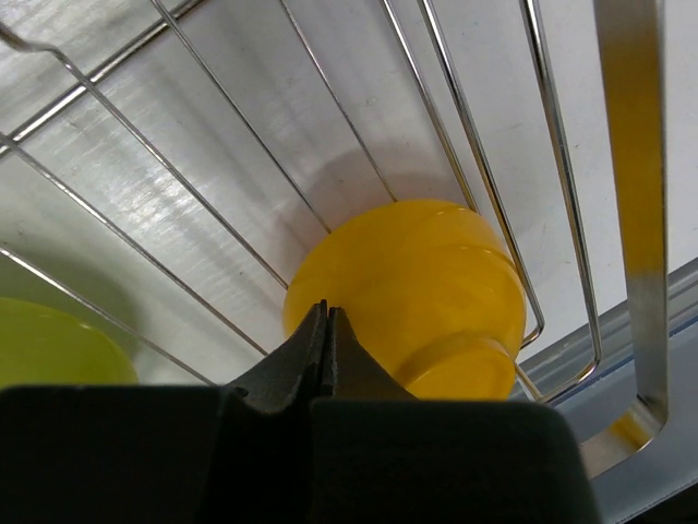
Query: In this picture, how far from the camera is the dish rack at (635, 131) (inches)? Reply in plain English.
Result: The dish rack at (635, 131) sits about 3.4 inches away.
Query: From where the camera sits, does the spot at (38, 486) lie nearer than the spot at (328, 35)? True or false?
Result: true
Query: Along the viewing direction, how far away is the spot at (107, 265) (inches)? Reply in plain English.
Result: I'd say 7.2 inches.
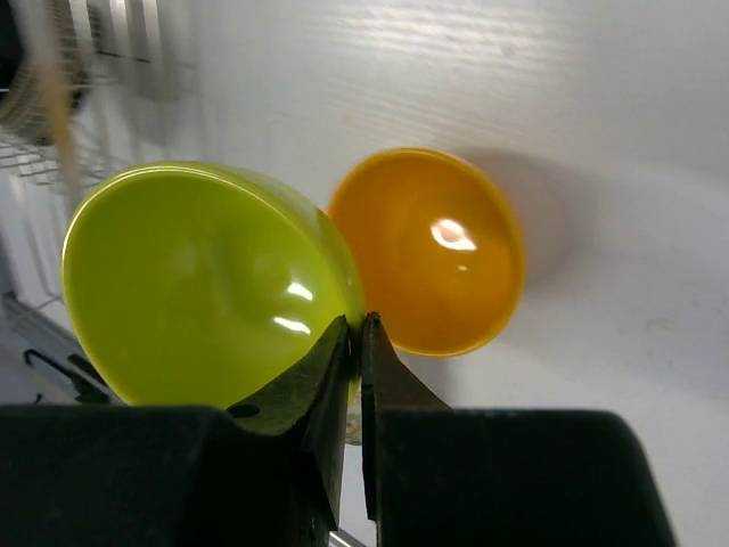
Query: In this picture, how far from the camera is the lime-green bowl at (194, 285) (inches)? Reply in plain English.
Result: The lime-green bowl at (194, 285) sits about 7.2 inches away.
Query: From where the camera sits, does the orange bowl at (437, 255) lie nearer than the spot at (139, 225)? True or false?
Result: false
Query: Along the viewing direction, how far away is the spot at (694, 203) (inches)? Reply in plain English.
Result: I'd say 8.1 inches.
